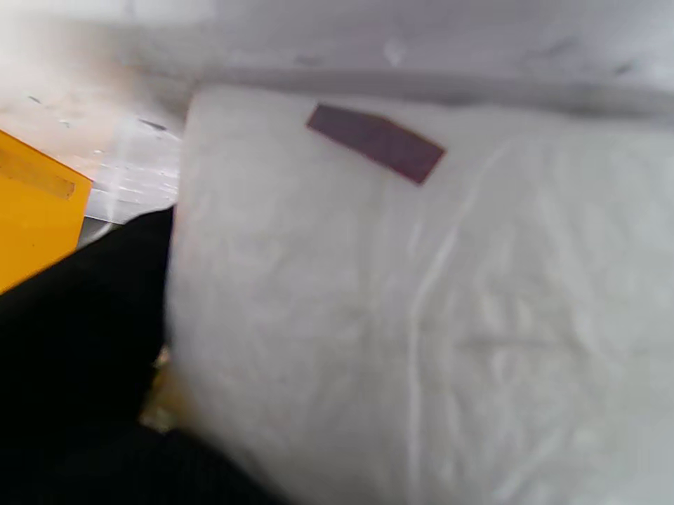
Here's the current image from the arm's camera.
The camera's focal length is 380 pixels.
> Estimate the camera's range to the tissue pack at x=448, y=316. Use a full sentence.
The tissue pack at x=448, y=316 sits 47 millimetres from the camera.
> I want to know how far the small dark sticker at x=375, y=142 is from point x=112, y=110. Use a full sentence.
The Euclidean distance from the small dark sticker at x=375, y=142 to point x=112, y=110 measures 73 millimetres.
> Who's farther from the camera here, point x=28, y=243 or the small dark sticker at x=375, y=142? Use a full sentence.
Measured from the camera, the farther of point x=28, y=243 and the small dark sticker at x=375, y=142 is point x=28, y=243.
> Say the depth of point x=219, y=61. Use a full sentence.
Relative to the camera, point x=219, y=61 sits at a depth of 59 millimetres.
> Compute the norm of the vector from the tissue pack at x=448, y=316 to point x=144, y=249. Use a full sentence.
The actual distance between the tissue pack at x=448, y=316 and point x=144, y=249 is close to 53 millimetres.
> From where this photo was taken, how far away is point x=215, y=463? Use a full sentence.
The camera sees point x=215, y=463 at a depth of 53 millimetres.
